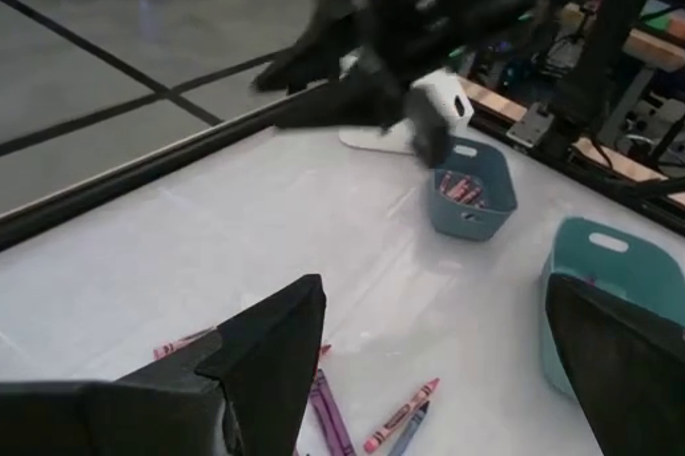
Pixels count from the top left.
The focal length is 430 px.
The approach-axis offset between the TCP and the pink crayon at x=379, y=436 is 17.1 cm.
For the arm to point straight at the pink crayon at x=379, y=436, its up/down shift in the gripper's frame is 22.9 cm down.
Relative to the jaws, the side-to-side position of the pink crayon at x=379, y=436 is 2.4 cm left.
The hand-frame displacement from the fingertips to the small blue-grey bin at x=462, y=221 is 7.0 cm right, 12.9 cm down and 40.7 cm forward.
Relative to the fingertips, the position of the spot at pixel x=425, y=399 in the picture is lower.
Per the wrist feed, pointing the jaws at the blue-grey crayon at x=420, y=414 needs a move down.
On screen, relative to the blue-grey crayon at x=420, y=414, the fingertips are higher.
